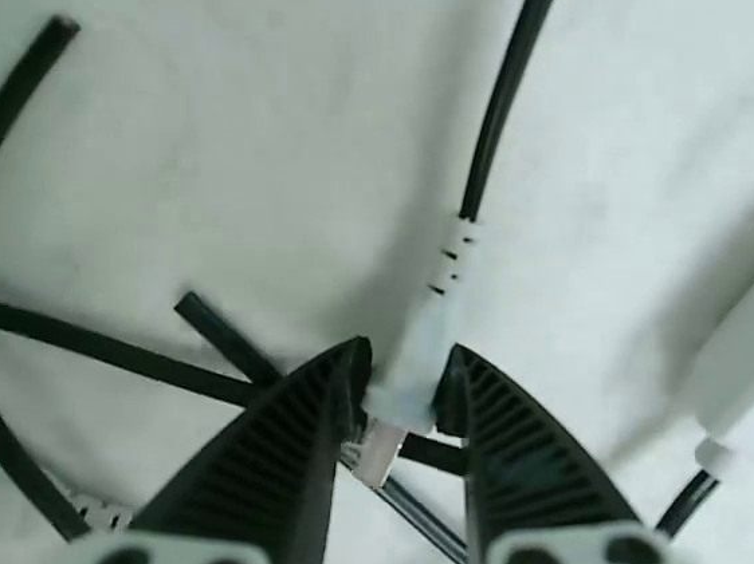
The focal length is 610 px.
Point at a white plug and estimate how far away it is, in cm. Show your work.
Pixel: (399, 398)
Edge pixels: (379, 485), (445, 241)
Span in the image = sqrt((445 - 379)^2 + (485 - 241)^2) = 253 px
Real span ≈ 5.4 cm
Distance = focal length * real span / span in the image = 610 * 5.4 / 253 = 13.0 cm
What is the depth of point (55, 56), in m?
0.11
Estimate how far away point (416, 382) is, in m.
0.12
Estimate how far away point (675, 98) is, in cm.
11.3
